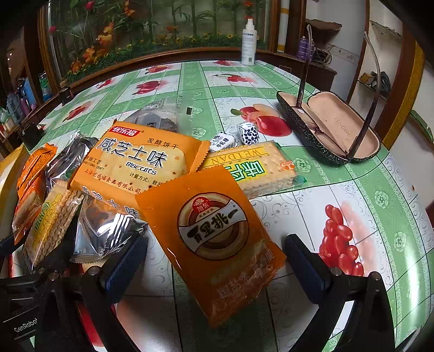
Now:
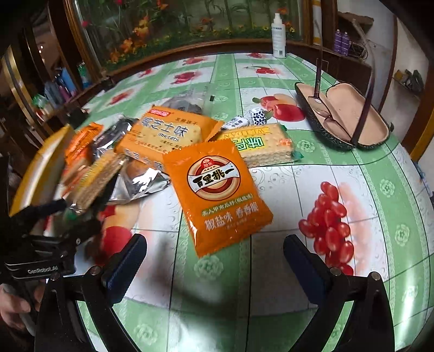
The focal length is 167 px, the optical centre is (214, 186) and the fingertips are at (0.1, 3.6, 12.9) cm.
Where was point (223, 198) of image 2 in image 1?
[233, 254]
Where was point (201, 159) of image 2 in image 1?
[192, 199]
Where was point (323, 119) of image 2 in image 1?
[313, 132]
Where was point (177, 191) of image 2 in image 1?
[167, 251]
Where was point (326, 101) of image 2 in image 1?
[310, 111]
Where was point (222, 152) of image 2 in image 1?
[218, 187]
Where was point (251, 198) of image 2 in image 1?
[265, 245]
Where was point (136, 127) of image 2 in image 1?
[94, 153]
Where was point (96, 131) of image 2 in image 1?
[49, 155]
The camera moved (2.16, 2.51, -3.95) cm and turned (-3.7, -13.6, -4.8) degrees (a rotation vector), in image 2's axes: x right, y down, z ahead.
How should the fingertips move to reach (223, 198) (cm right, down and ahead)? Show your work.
Same point in image 1: (233, 254)
Lens distortion: small
Without the rotation = (233, 254) rotated by (3.7, 13.6, 4.8) degrees = (268, 248)
Shift in y = 248 - 198 = 50 px
Pixels from centre = 248 - 186 = 62 px
Depth = (focal length * move down - pixels from centre * move ahead) / shift = (167 * 2.51 - 62 * (-3.95)) / 50 = (419.17 - (-244.9)) / 50 = 664.07 / 50 = 13.3 cm
Right of the camera = (x - centre x) * depth / focal length = (223 - 214) * 13.3 / 167 = 0.7 cm
Down from the camera = (y - centre y) * depth / focal length = (198 - 186) * 13.3 / 167 = 1.0 cm
Offset = (right, down, depth) - fingertips = (0.7, 1.0, 13.3) - (0.1, 3.6, 12.9) = (0.6, -2.6, 0.4) cm
Between the fingers? no
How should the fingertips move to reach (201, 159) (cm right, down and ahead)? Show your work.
Same point in image 1: (192, 199)
Lens distortion: small
Without the rotation = (192, 199) rotated by (3.7, 13.6, 4.8) degrees = (231, 188)
Shift in x = 231 - 201 = 30 px
Pixels from centre = 231 - 214 = 17 px
Depth = (focal length * move right - pixels from centre * move ahead) / shift = (167 * 2.16 - 17 * (-3.95)) / 30 = (360.72 - (-67.15)) / 30 = 427.87 / 30 = 14.3 cm
Right of the camera = (x - centre x) * depth / focal length = (201 - 214) * 14.3 / 167 = -1.1 cm
Down from the camera = (y - centre y) * depth / focal length = (159 - 186) * 14.3 / 167 = -2.3 cm
Offset = (right, down, depth) - fingertips = (-1.1, -2.3, 14.3) - (0.1, 3.6, 12.9) = (-1.2, -5.9, 1.4) cm
Between the fingers? no
